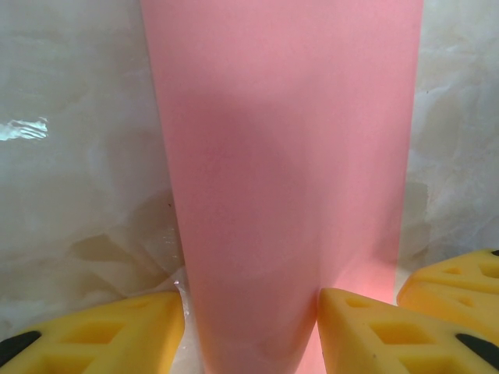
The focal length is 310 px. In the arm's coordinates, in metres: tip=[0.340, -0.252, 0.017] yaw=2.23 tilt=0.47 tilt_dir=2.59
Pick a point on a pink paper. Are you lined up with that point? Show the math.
Pink paper: at (284, 95)
Where the gripper would land: (247, 301)
Error right in the image ~ 0.009 m
Error up in the image ~ 0.061 m
Image right, in the arm's axes = (cos(yaw), sin(yaw)) = (cos(2.23), sin(2.23)) = (-0.612, 0.790)
Image up, in the arm's axes = (-sin(yaw), cos(yaw)) = (-0.790, -0.612)
Move = error right * image right + error up * image up = 0.009 * (-0.612, 0.790) + 0.061 * (-0.790, -0.612) = (-0.054, -0.030) m
Goal = tip + move = (0.340, -0.252) + (-0.054, -0.030) = (0.286, -0.282) m
Distance to move = sqrt((-0.054)**2 + (-0.030)**2) = 0.062 m
Lined up (within 0.02 m)? 0.062 >= 0.02, so no
